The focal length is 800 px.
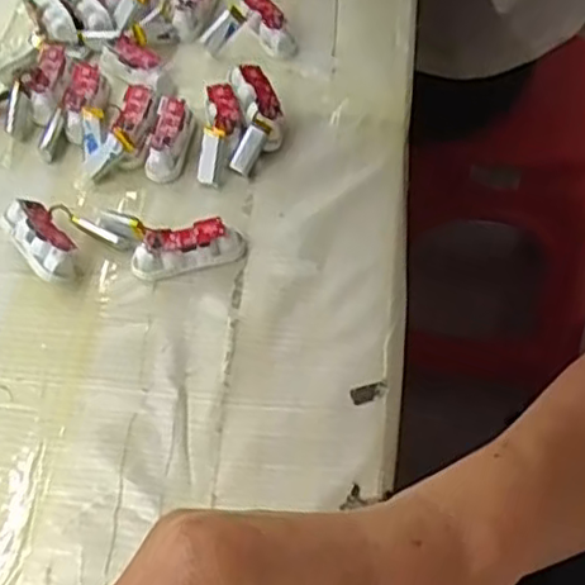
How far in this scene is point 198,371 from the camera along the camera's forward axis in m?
0.416

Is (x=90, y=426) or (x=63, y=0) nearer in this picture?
(x=90, y=426)

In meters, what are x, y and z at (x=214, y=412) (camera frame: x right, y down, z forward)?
(-0.039, 0.060, 0.401)

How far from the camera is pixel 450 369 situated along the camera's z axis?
117.6 cm

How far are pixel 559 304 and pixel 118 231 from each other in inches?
29.32

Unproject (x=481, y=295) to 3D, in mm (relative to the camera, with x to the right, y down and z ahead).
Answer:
(259, 4, 1078)

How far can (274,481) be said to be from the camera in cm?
37.4

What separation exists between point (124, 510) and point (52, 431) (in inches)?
2.38

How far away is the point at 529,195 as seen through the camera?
0.959 m

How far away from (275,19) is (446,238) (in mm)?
501

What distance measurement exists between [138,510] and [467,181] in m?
0.691

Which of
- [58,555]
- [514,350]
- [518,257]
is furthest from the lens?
[514,350]

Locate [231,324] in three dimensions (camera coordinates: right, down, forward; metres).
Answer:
(-0.033, 0.018, 0.432)

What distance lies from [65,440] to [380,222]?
0.213 m

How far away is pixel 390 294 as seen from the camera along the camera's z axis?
1.445ft

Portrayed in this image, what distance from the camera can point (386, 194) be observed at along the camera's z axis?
0.488 m

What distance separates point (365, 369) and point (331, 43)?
0.275 meters

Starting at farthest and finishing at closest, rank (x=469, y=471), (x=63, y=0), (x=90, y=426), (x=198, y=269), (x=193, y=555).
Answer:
1. (x=63, y=0)
2. (x=198, y=269)
3. (x=90, y=426)
4. (x=469, y=471)
5. (x=193, y=555)

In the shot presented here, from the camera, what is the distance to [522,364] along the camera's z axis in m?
1.149

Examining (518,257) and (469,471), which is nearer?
(469,471)

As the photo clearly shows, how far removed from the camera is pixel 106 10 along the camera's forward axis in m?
0.586

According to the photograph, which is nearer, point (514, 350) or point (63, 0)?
point (63, 0)

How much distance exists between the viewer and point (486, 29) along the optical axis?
2.728 feet
